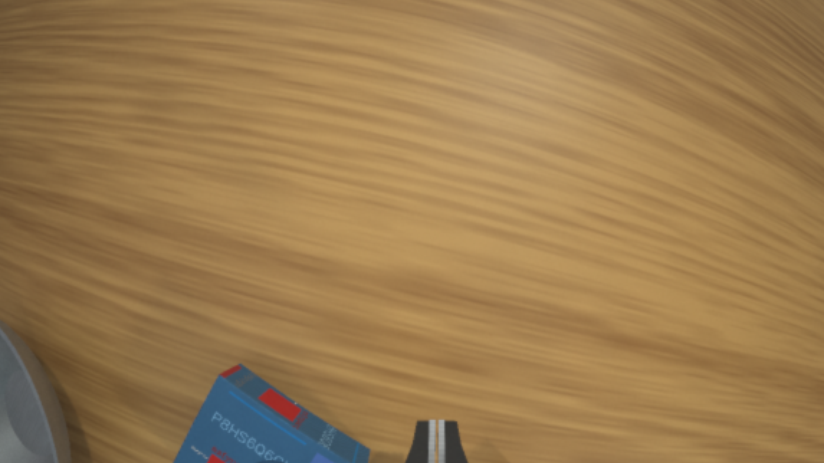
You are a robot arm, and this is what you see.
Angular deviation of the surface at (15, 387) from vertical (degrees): 90 deg
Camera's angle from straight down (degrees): 7 deg
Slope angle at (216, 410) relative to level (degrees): 0 deg
